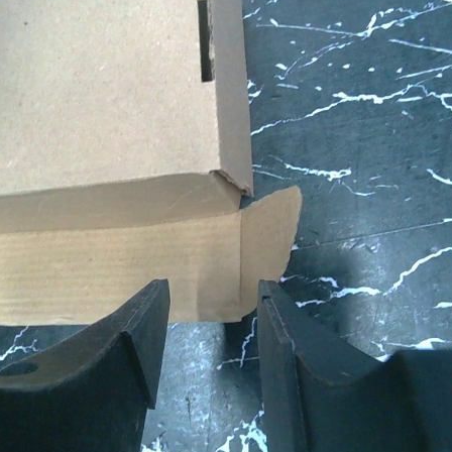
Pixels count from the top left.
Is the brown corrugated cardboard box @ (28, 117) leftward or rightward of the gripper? left
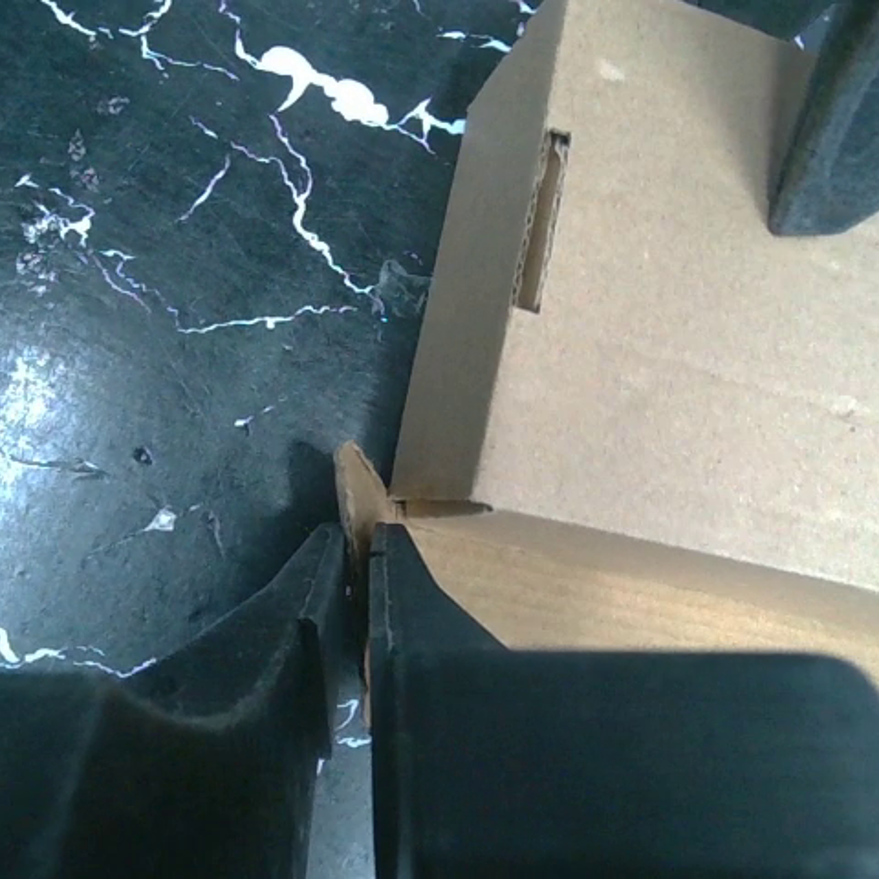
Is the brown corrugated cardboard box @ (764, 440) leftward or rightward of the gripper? right
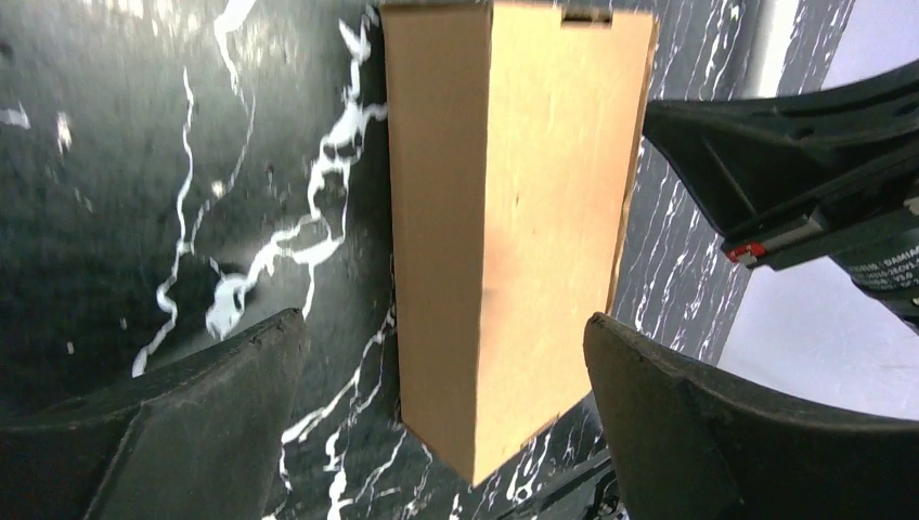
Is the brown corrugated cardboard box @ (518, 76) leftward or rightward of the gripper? right
